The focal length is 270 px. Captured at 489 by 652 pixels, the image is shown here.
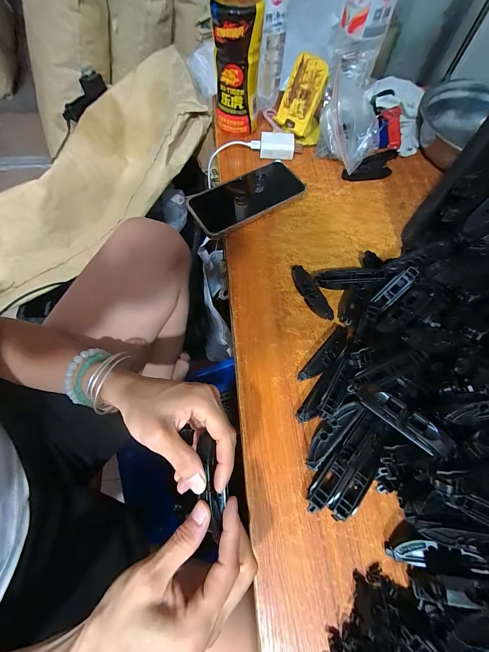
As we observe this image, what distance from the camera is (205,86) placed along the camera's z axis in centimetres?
68.1

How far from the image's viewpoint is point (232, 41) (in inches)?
13.72

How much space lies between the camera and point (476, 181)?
26.3cm

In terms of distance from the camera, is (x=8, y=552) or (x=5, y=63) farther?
(x=5, y=63)

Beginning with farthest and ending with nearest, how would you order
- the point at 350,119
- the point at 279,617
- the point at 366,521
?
the point at 350,119 > the point at 366,521 > the point at 279,617

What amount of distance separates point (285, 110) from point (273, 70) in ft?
0.240

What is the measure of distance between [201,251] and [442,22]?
1327 millimetres

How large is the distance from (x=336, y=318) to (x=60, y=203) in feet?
2.248

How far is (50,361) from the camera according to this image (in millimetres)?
284

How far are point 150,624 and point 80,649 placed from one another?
5.3 centimetres

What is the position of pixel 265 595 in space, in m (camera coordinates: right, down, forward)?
(0.017, 0.222, 0.222)

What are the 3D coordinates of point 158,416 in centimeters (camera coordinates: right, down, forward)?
(-6.7, 7.1, 20.9)

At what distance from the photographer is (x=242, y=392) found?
0.287m

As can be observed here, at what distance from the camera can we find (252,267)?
355 millimetres

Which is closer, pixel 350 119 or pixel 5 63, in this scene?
pixel 350 119

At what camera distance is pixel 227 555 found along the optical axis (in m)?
0.187

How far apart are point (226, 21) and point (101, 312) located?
38.4cm

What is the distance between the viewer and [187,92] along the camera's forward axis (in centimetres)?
54.1

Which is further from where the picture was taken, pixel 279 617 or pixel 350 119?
pixel 350 119

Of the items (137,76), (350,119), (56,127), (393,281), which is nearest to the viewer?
(393,281)

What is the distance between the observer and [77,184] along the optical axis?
62.3 centimetres

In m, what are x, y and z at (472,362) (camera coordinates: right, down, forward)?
(0.196, 0.032, 0.231)

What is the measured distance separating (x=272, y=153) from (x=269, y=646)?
1.881 ft
